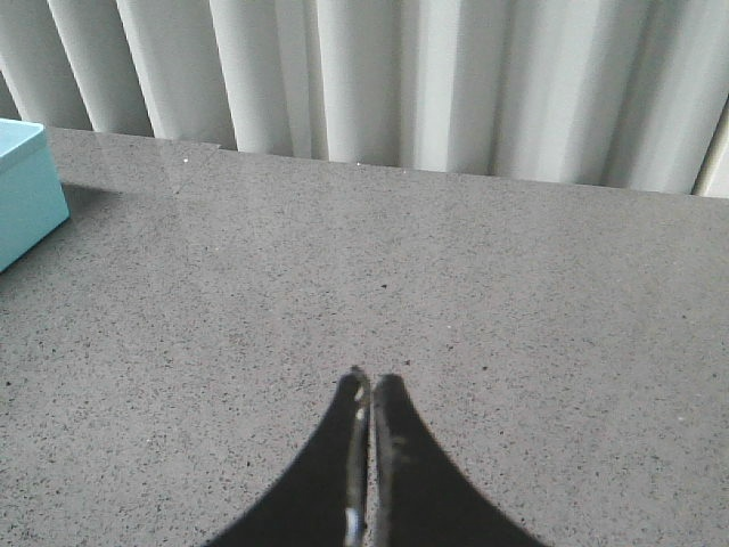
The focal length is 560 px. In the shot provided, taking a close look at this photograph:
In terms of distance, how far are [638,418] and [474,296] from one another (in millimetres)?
160

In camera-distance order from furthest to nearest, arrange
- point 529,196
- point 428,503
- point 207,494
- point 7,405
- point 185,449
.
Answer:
point 529,196
point 7,405
point 185,449
point 207,494
point 428,503

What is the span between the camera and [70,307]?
498mm

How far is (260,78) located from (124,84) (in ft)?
0.695

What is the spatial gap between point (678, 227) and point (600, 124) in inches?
5.35

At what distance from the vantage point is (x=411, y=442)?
8.5 centimetres

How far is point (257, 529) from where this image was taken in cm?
6.4

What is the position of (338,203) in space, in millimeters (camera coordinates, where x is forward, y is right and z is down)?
(618, -33, -64)

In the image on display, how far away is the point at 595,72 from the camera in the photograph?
56.6cm

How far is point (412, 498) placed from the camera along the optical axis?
7.1 centimetres

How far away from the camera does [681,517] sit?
1.124ft

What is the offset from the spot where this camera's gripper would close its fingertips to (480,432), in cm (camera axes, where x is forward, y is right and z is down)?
(27.4, 7.7, 8.8)

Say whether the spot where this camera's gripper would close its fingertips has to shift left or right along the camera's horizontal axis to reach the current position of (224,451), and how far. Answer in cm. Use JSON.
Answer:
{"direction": "left", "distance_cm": 9.9}

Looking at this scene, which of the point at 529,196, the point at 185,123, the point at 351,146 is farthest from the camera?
the point at 185,123

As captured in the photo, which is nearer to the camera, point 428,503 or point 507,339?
point 428,503

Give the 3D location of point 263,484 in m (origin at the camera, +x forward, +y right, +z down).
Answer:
(0.365, -0.068, 0.145)

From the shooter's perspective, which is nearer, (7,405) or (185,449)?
(185,449)

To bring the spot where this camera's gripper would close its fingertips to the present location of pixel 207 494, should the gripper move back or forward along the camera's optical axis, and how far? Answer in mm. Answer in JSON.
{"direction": "forward", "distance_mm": 244}

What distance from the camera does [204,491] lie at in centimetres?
36.2

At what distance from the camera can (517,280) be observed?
1.678ft

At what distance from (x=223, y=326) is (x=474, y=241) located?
256 millimetres

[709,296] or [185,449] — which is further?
[709,296]

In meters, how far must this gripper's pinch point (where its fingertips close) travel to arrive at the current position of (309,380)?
0.321

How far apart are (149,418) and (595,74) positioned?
1.696ft

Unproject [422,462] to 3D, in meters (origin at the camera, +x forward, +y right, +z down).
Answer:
(0.080, 0.008, 0.029)

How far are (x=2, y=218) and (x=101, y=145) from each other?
0.248 meters

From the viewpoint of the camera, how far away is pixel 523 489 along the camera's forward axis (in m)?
0.359
